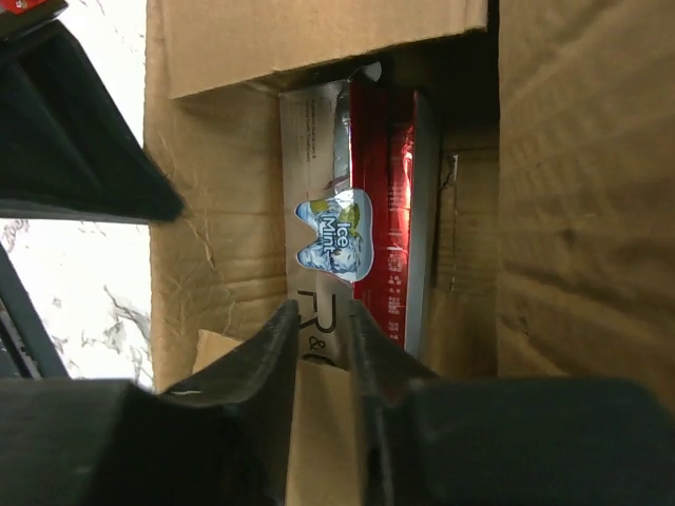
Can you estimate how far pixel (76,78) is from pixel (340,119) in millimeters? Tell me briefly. distance from pixel (340,119) to pixel (76,78) is roughly 115 mm
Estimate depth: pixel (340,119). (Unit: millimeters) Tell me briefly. Pixel (340,119) is at a depth of 211 mm.
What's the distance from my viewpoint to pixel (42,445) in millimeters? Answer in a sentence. As far as I can tell, pixel (42,445) is 32 mm from the camera.
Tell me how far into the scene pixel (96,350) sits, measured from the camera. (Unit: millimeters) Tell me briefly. Looking through the camera, pixel (96,350) is about 332 mm away.
